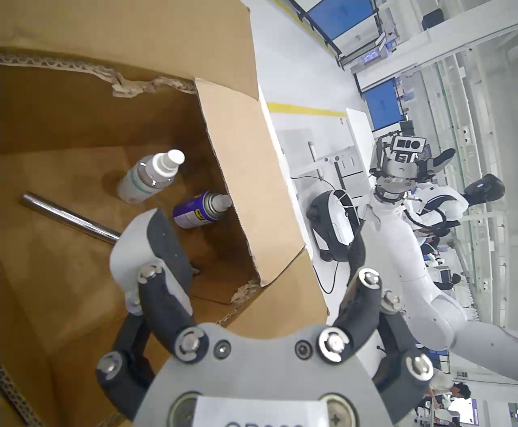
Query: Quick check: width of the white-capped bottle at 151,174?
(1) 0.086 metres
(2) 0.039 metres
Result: (2)
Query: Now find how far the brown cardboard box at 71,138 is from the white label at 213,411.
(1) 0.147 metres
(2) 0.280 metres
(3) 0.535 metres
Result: (2)
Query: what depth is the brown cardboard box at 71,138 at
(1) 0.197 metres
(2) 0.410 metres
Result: (1)
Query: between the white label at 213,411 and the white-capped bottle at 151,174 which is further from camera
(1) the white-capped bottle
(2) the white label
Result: (1)
